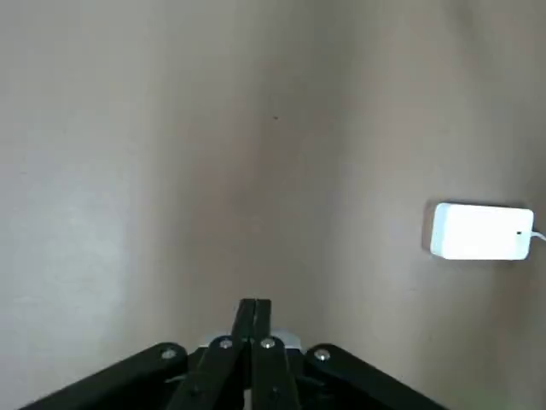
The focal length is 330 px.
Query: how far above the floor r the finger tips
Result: 27.9 centimeters
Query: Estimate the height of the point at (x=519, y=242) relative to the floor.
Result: 2.8 centimeters
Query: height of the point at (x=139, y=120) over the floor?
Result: 0.0 centimeters
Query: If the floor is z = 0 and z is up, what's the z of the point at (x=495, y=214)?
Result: 2.7 centimeters
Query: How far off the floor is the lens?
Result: 42.4 centimeters
